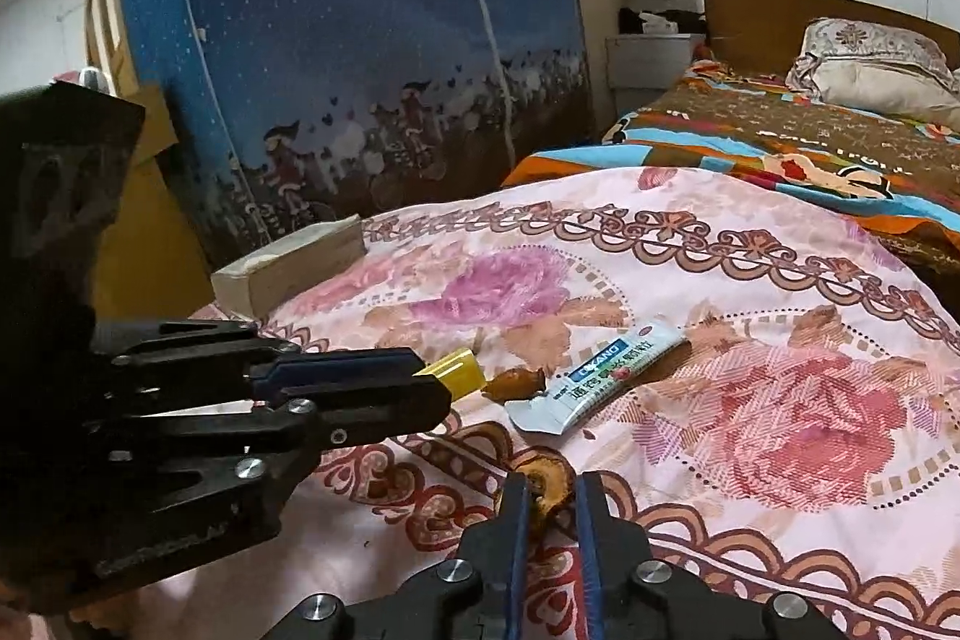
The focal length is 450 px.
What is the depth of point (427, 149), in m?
0.950
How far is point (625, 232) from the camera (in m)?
0.235
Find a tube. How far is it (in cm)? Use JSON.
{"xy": [599, 384], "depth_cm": 16.3}
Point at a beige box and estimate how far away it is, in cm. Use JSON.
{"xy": [291, 272], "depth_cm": 30.1}
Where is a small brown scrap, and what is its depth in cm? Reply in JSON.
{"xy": [516, 384], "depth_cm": 17.1}
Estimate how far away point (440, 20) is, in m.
0.825
